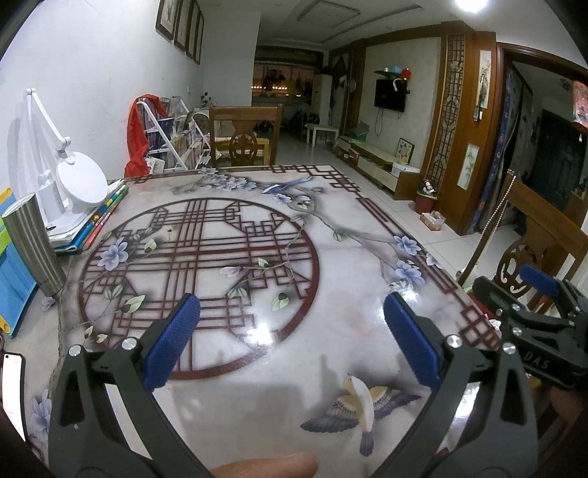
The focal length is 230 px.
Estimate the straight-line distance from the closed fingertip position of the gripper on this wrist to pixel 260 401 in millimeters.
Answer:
142

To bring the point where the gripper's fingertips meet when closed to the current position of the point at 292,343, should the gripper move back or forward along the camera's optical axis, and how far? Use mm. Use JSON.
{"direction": "forward", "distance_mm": 105}

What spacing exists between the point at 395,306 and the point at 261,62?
5.738 m

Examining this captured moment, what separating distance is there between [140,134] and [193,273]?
95.0 cm

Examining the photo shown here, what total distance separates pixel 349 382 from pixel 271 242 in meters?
0.262

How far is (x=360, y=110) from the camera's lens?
11.587 feet

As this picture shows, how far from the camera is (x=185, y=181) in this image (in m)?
0.611

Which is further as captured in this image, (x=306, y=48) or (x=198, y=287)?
(x=306, y=48)

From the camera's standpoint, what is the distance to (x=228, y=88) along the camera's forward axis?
2.968 metres

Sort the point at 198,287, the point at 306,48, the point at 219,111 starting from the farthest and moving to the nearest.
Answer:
the point at 306,48 → the point at 219,111 → the point at 198,287

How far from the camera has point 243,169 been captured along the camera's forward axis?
28.23 inches

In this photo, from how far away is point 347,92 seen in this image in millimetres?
3751

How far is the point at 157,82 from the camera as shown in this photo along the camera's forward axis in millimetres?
1056

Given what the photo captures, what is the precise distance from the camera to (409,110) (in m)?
2.408

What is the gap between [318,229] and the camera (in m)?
0.441

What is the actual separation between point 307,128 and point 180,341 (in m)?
5.006

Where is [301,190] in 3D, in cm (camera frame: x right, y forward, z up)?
(2.6, 59.8, 10.7)

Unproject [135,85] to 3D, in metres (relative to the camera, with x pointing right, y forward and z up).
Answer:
(-0.806, 0.770, 0.750)

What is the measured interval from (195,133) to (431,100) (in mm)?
2603

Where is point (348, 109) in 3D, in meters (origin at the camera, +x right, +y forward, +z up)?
(1.095, 3.868, 2.355)

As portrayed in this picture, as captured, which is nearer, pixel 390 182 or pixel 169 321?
pixel 169 321

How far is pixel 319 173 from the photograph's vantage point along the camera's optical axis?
0.730 m

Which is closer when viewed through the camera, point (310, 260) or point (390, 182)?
point (310, 260)

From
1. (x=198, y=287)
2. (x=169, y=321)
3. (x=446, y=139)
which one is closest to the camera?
(x=169, y=321)

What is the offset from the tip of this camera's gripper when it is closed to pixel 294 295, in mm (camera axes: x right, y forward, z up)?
(3, 168, -52)

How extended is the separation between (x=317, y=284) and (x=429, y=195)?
2.340 metres

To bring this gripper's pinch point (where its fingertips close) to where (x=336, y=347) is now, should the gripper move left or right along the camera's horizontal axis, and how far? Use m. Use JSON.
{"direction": "right", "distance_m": 0.051}
